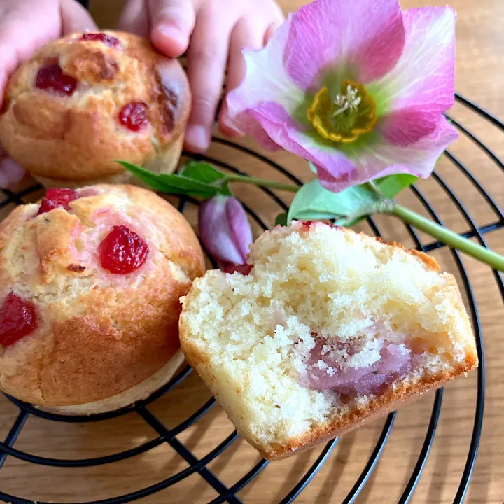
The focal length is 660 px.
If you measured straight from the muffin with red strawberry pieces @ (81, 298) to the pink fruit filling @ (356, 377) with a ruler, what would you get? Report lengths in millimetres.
67 mm
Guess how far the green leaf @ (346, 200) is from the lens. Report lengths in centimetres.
17.1 cm
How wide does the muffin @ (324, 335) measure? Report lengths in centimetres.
6.5 cm
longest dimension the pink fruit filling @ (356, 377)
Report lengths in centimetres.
2.6 cm
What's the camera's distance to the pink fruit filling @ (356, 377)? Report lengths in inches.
5.9 in
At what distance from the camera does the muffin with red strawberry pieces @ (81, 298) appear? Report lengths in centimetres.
16.0 cm
